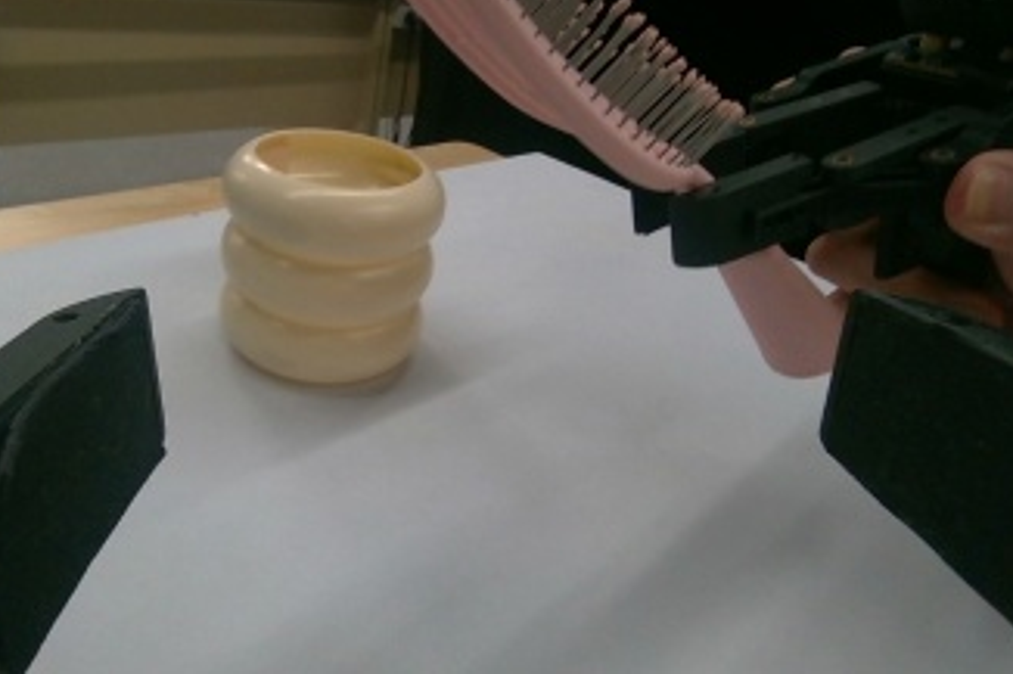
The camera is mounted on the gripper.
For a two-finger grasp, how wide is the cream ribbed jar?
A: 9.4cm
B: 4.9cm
A
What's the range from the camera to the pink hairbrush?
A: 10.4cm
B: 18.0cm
B
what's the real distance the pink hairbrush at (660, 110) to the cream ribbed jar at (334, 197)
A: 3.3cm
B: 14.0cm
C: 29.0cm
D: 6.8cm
B
